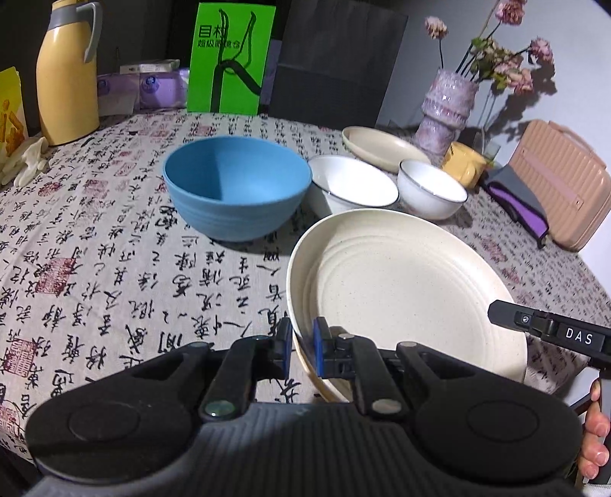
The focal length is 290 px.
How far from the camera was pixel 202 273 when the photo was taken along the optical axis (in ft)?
0.85

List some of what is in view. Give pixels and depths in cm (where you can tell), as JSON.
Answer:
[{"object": "patterned tablecloth", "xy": [114, 274], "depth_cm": 23.1}, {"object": "blue bowl", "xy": [236, 187], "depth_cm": 34.8}, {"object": "pink case", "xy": [561, 180]}, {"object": "green box", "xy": [229, 57], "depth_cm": 51.9}, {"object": "yellow thermos", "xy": [66, 73]}, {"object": "large cream plate", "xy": [404, 290], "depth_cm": 23.1}]

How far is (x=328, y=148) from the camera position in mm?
545

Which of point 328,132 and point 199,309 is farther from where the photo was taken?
point 328,132

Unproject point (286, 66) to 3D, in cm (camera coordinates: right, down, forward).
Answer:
(-4.0, -43.2, 55.3)

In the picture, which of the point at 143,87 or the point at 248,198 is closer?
the point at 248,198

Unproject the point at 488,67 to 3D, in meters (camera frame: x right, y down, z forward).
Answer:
(0.479, -0.485, 0.506)

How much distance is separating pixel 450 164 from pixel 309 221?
0.43m

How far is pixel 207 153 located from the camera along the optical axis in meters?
0.32

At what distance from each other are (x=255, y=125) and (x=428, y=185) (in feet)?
1.24

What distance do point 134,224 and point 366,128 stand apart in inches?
22.01

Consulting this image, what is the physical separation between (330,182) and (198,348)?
1.081 ft

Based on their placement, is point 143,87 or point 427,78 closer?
point 143,87

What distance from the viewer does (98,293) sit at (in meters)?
0.21

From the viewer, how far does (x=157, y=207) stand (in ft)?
1.03

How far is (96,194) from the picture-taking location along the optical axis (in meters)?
0.31

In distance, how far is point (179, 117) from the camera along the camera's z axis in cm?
53.2

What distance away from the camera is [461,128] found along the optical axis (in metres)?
0.66
